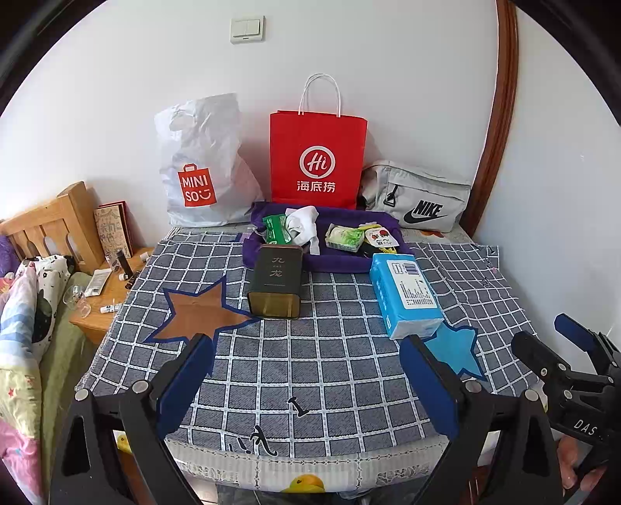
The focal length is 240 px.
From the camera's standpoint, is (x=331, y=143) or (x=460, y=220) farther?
(x=460, y=220)

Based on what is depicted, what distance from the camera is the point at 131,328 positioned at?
32.0 cm

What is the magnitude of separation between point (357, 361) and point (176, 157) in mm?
529

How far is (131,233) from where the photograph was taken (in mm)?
741

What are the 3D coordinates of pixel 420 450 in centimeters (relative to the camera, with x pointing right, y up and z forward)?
(15.1, -24.1, 22.2)

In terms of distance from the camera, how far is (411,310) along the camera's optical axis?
338 mm

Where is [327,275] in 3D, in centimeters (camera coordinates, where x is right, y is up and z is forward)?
(4.1, -1.1, 46.6)

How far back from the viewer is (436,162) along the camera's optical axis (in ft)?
2.12

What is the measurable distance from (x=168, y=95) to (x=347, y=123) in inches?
20.26

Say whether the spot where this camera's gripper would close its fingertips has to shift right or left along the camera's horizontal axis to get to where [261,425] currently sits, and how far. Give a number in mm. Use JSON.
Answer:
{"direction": "left", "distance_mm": 57}

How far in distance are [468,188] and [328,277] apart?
0.55 m

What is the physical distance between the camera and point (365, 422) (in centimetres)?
26.0

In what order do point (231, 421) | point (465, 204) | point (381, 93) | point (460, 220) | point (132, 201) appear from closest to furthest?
point (231, 421) → point (381, 93) → point (465, 204) → point (132, 201) → point (460, 220)

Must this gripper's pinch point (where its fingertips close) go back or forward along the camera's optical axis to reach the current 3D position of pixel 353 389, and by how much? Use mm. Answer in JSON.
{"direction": "forward", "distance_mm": 166}

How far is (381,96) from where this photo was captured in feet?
1.69

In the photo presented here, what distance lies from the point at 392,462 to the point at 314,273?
0.36 m

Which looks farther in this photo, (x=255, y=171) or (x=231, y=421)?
(x=255, y=171)

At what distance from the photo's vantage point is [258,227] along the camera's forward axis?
512 mm

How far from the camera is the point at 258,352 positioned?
1.079 ft

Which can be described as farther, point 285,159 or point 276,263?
point 285,159

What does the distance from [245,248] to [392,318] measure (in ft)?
0.96

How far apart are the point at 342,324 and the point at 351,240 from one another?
0.19 metres

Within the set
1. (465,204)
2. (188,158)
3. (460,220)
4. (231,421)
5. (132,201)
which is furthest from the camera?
(460,220)

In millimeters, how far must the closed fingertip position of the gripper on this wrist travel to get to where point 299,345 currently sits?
230

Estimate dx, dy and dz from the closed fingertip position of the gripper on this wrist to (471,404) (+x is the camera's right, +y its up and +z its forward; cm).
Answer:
(5.4, -1.0, -7.5)

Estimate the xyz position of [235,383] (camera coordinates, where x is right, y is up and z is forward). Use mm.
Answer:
(-98, -156, 290)

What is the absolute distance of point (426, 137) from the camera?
23.35 inches
